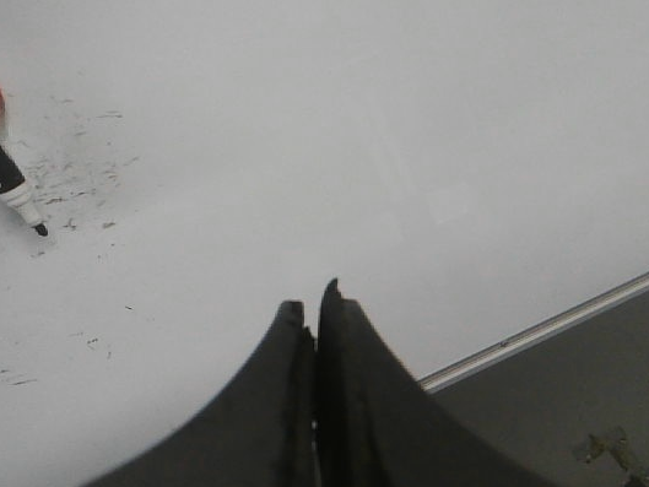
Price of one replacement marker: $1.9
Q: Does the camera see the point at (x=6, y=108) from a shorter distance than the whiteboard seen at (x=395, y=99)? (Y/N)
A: Y
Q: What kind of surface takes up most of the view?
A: A smooth white surface with dark smudges
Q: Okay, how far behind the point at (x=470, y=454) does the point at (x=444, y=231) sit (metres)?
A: 0.341 m
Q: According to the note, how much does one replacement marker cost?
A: One replacement marker costs $1.9.
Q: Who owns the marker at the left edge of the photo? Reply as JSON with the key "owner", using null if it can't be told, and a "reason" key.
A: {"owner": null, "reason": "The photo can't show who owns the marker."}
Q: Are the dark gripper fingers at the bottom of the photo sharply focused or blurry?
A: They look blurry, especially towards the bottom edge.
